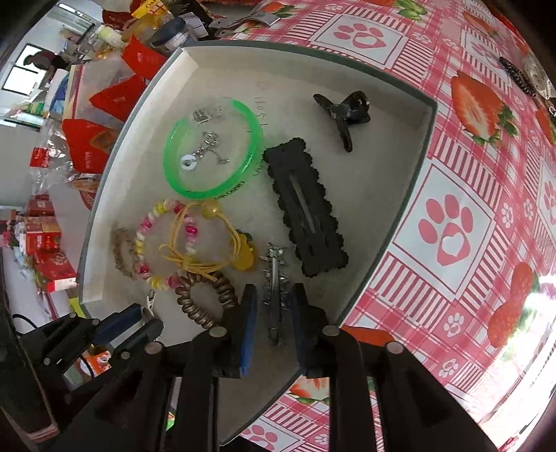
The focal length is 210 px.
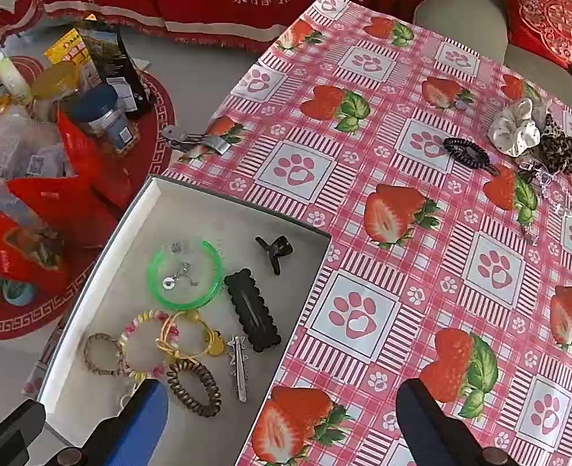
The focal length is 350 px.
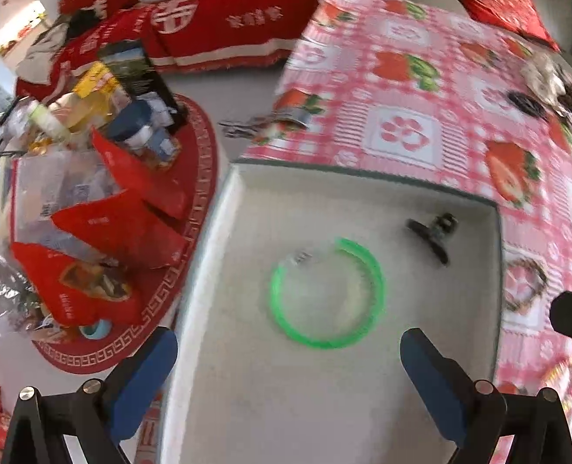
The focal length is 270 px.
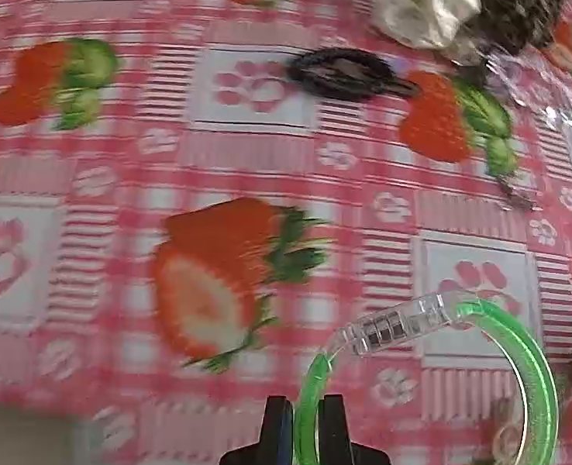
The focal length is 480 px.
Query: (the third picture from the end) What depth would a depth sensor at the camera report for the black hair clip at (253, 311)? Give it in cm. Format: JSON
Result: {"answer_cm": 32.5}
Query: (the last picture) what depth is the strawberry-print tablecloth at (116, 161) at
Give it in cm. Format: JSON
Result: {"answer_cm": 24.6}
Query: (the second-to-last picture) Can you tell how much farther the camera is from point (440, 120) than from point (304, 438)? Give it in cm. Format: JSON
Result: {"answer_cm": 8.5}
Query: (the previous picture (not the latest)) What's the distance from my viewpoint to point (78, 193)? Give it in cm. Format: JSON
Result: {"answer_cm": 38.0}
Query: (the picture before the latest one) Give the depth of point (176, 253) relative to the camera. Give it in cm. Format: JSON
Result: {"answer_cm": 41.2}
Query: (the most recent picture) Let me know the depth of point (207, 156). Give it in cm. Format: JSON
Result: {"answer_cm": 25.2}
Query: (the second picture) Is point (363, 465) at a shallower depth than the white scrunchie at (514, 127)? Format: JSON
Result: {"answer": true}
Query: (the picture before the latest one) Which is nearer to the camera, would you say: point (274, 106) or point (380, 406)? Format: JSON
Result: {"answer": "point (380, 406)"}
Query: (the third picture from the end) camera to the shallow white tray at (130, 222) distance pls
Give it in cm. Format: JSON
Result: {"answer_cm": 35.8}
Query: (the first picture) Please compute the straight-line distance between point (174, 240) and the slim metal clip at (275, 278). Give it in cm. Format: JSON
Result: {"answer_cm": 7.4}
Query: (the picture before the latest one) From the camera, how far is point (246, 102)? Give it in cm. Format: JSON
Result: {"answer_cm": 100.2}
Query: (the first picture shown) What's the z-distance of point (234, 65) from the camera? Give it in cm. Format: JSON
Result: {"answer_cm": 13.1}
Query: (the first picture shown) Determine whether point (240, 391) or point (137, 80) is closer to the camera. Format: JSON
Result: {"answer": "point (240, 391)"}
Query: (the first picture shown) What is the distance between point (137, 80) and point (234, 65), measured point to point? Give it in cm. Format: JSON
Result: {"answer_cm": 20.1}
